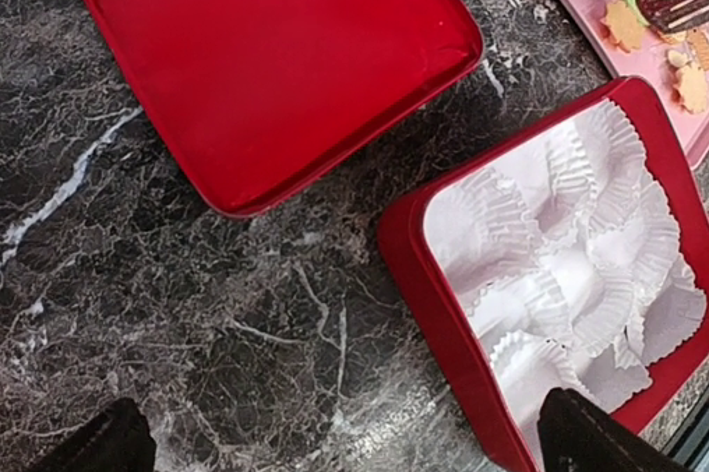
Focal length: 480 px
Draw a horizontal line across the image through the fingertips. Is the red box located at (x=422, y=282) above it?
Yes.
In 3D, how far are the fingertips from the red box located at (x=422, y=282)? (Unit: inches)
4.9 inches.
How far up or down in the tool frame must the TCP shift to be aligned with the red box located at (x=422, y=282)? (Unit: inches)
Down 1.7 inches.
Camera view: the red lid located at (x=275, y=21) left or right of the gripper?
Left.
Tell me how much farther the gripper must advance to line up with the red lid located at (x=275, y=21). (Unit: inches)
8.2 inches.
